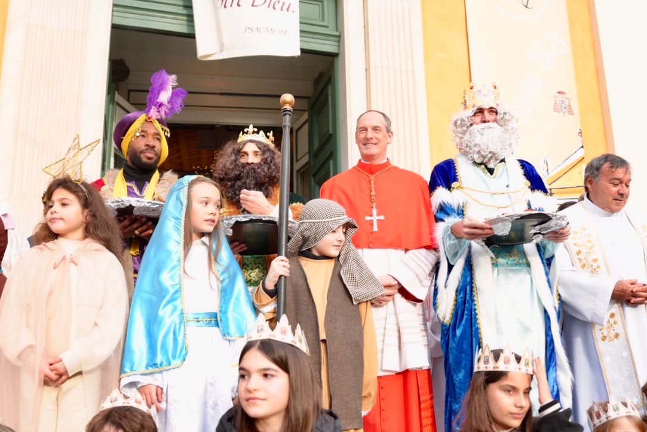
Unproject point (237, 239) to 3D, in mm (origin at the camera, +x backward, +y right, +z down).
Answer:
(-3786, -460, 127)

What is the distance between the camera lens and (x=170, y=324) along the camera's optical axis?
3195 mm

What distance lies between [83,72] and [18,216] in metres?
1.46

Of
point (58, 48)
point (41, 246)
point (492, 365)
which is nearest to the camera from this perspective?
point (492, 365)

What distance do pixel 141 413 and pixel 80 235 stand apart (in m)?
1.21

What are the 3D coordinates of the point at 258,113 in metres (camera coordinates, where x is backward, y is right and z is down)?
(-11.25, -1.03, -1.62)

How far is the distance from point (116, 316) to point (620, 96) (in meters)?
7.13

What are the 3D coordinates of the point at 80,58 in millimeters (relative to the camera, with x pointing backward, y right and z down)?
(-6438, -2186, -1417)

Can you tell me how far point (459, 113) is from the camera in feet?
14.7

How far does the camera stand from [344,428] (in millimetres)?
3417

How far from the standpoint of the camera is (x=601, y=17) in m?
8.68

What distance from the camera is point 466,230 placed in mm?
3761

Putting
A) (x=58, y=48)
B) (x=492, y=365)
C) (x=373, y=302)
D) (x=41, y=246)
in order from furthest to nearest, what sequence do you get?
(x=58, y=48)
(x=373, y=302)
(x=41, y=246)
(x=492, y=365)

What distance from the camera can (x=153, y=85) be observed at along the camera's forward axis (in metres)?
5.28

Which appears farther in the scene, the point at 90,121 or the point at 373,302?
the point at 90,121

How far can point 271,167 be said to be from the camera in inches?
176

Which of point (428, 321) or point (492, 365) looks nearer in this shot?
point (492, 365)

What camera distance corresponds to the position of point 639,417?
2.95 m

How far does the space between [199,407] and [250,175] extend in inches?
64.1

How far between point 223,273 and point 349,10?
15.8ft

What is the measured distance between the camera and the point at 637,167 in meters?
8.25

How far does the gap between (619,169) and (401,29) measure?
371cm

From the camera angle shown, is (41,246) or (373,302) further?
(373,302)
